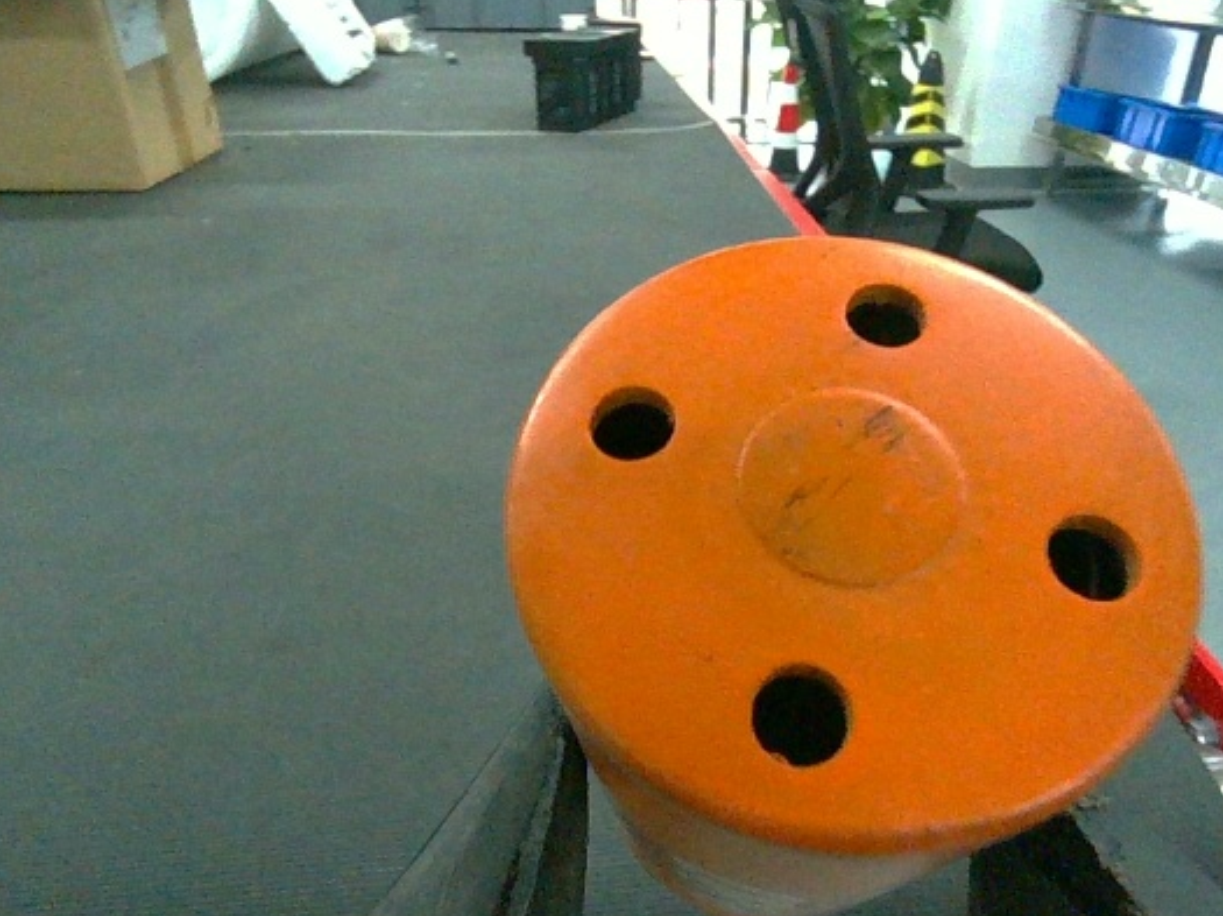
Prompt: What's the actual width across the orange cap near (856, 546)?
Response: Approx. 4.7 centimetres

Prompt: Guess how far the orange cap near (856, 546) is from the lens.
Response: Approx. 6.2 centimetres

